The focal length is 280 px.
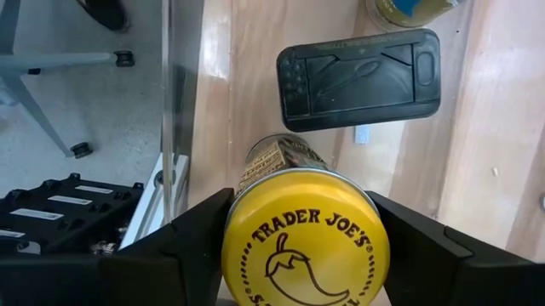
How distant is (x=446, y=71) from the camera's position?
0.177 metres

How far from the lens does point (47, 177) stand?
111.8cm

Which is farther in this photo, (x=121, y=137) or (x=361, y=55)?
(x=121, y=137)

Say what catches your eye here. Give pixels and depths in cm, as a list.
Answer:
- yellow lid (306, 247): 7.1 cm

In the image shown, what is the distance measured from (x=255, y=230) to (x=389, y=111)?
0.212 ft

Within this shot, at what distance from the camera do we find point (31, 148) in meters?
1.100

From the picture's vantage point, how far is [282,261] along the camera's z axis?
72 mm

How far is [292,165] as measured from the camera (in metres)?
0.084

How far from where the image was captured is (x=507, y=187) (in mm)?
189

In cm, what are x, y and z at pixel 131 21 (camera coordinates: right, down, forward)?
(-50.8, -47.9, 98.6)

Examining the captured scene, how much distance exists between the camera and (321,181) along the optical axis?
0.073 meters

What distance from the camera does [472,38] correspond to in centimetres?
17.3

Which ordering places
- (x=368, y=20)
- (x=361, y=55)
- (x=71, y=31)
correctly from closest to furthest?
(x=361, y=55), (x=368, y=20), (x=71, y=31)

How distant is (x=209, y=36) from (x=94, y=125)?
1.111 meters

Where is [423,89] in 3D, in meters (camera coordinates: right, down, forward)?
(0.054, -0.023, 0.098)

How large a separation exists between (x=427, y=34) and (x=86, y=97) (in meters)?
1.244

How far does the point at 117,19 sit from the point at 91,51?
0.172m

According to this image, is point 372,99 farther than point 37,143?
No
